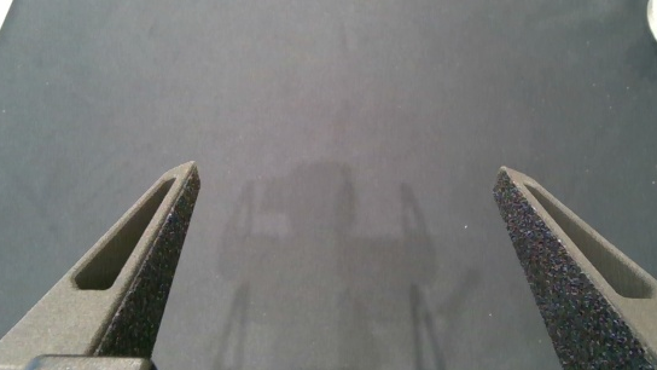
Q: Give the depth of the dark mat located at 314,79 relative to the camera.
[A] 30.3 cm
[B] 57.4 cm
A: [A] 30.3 cm
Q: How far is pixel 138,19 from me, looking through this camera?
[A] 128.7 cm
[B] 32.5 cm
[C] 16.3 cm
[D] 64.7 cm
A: [B] 32.5 cm
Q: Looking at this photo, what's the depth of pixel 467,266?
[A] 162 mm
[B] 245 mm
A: [B] 245 mm
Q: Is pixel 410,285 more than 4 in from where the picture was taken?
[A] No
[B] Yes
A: [B] Yes
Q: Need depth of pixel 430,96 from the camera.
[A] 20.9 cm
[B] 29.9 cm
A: [B] 29.9 cm
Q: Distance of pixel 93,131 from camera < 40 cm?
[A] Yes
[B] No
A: [A] Yes
